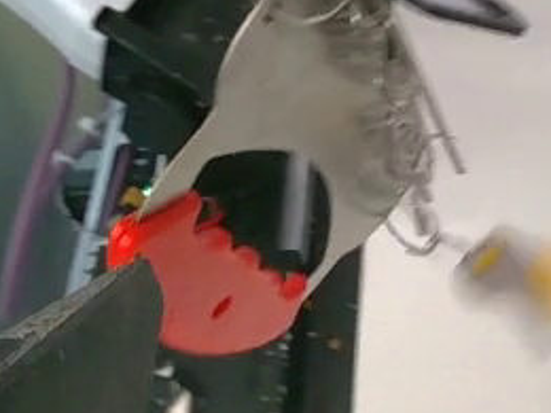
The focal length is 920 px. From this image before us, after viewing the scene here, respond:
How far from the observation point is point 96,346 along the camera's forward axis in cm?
12.3

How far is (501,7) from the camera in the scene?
0.56 metres

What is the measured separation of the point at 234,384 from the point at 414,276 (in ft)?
0.36

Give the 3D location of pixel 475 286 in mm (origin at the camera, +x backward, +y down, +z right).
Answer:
(-483, 43, 108)

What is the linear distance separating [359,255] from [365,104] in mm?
329

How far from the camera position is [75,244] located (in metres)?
0.55

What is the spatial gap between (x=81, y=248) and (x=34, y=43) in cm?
17.2

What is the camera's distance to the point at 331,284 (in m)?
0.51

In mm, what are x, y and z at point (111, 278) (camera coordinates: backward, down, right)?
(-137, 10, -23)

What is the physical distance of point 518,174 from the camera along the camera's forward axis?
51.2cm

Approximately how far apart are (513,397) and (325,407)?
0.10 metres

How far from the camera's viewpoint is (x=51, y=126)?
59.9cm

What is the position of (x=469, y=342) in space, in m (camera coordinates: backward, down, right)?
(-0.469, 0.071, 0.101)

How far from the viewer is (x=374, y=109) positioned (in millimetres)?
189

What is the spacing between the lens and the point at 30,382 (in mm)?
104

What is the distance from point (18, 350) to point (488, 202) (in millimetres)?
427

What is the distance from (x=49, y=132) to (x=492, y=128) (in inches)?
10.79

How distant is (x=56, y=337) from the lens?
0.11 metres
